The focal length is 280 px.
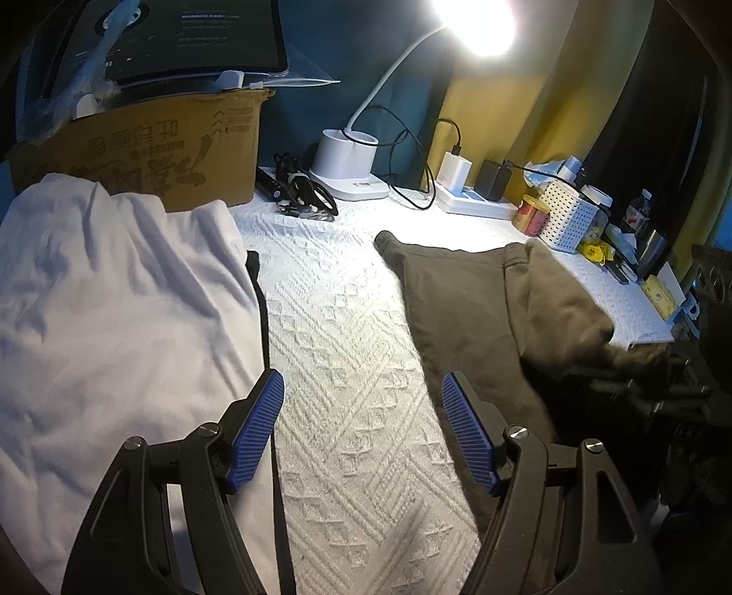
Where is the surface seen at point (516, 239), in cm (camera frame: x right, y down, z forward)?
(25.7, -10.6, 41.5)

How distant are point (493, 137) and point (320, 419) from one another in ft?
1.576

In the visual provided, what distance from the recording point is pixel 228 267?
6.64 inches

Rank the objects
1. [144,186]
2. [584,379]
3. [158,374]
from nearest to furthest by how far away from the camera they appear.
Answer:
1. [158,374]
2. [584,379]
3. [144,186]

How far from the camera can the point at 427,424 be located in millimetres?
159

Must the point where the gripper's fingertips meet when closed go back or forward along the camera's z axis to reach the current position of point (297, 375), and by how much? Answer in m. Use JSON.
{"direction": "forward", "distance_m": 0.031}

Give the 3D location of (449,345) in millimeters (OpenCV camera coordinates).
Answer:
(61, 30, 191)

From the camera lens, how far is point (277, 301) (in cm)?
19.8

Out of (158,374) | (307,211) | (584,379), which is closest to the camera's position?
(158,374)

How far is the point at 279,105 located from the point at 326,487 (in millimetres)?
408

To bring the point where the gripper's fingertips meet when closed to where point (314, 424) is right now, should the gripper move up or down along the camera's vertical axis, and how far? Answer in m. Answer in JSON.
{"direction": "down", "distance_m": 0.033}

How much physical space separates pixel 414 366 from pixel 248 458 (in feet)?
0.446

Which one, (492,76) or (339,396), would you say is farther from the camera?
(492,76)

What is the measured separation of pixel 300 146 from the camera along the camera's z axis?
13.94 inches

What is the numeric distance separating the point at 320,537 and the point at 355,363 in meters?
0.109

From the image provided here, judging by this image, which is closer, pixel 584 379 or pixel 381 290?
pixel 584 379

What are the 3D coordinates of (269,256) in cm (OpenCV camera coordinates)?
(-8.1, -3.9, 23.0)

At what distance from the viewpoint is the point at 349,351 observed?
7.25 inches

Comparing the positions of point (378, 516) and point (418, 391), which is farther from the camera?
point (418, 391)

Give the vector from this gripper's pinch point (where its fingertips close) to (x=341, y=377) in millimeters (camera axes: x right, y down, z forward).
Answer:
(-14, 12, 39)

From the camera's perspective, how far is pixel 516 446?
0.065 meters

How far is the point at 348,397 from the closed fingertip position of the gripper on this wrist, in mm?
38

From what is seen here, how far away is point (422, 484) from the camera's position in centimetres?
13.0

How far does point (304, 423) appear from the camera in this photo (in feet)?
0.465

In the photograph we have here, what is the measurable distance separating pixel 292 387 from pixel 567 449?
0.142 m

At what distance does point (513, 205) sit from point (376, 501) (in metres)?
0.536

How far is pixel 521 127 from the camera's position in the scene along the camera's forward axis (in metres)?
0.352
